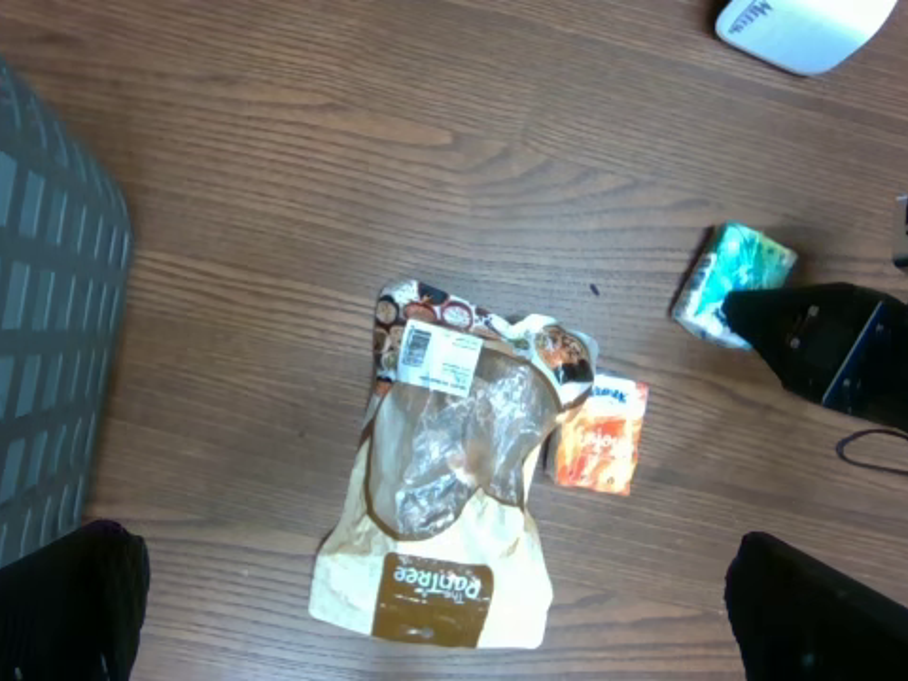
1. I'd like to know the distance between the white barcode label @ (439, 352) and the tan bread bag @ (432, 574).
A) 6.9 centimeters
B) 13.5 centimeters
B)
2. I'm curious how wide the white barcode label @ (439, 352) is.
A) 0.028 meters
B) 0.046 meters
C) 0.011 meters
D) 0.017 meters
B)
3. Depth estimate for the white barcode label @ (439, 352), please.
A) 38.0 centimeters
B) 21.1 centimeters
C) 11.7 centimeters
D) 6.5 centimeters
A)
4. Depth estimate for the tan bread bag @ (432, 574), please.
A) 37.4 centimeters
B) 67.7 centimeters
A)
